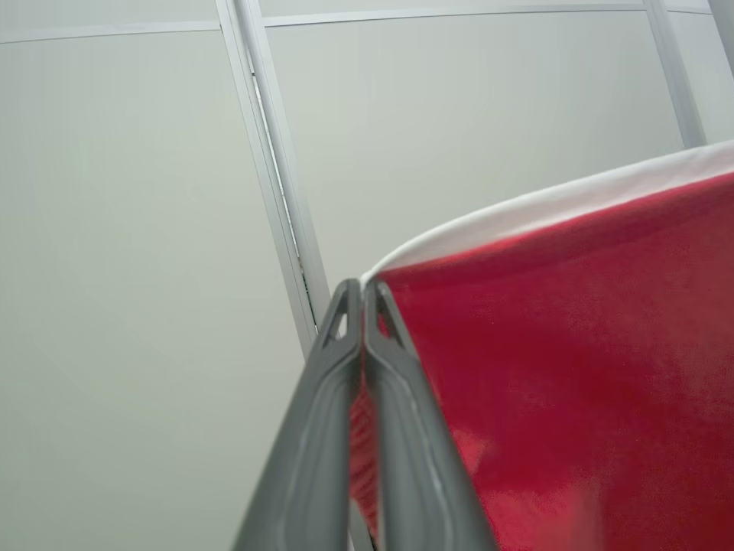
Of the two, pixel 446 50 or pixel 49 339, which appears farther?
pixel 446 50

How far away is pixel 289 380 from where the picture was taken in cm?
66.8

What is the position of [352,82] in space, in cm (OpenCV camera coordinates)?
(-3.1, -38.7, 73.7)

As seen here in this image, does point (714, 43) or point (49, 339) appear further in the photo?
point (714, 43)

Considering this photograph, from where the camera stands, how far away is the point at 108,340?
59.9 centimetres

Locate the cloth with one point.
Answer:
[608,344]

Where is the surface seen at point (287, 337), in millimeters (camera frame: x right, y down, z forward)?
(-143, 111, 673)

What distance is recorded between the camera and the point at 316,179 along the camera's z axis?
0.704m

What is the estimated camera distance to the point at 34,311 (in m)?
0.570

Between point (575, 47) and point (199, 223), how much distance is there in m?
0.951

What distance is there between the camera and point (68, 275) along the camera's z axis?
1.935 ft

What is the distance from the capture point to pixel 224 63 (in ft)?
2.250

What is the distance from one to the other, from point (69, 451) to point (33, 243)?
325mm

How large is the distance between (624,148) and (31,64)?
122.5 centimetres

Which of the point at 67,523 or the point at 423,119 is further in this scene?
the point at 423,119

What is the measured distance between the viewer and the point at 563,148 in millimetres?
837

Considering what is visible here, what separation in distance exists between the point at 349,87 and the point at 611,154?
63.6cm

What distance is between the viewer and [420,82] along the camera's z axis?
0.772 m
